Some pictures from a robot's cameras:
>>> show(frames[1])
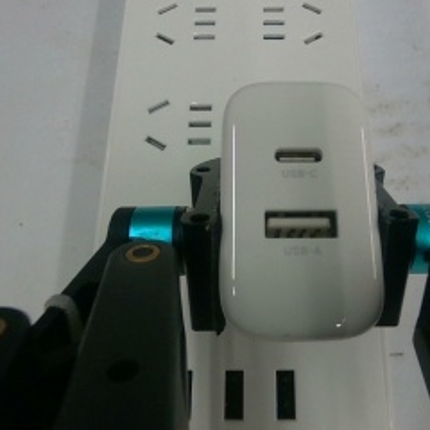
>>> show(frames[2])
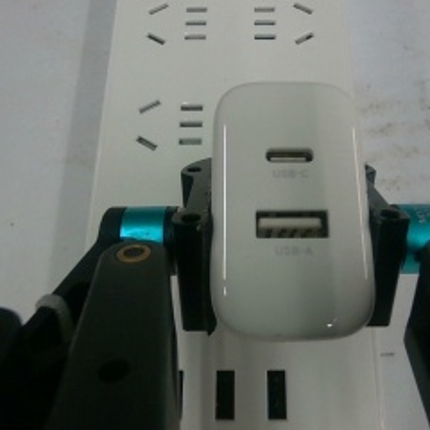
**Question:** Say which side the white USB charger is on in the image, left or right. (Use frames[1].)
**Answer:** right

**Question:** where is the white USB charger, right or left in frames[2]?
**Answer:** right

